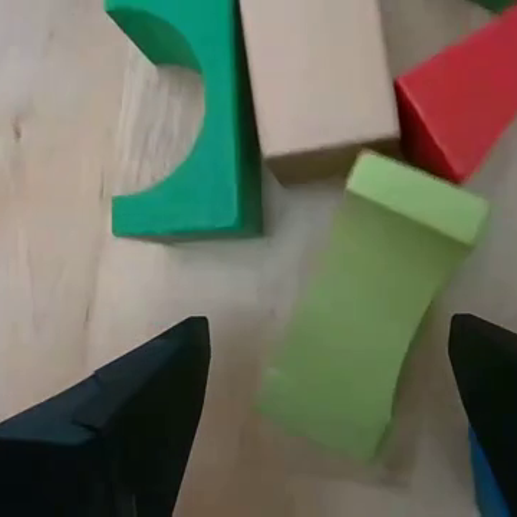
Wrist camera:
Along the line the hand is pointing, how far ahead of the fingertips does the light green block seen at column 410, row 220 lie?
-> 5mm
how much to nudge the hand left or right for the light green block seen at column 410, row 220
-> Right: 17mm
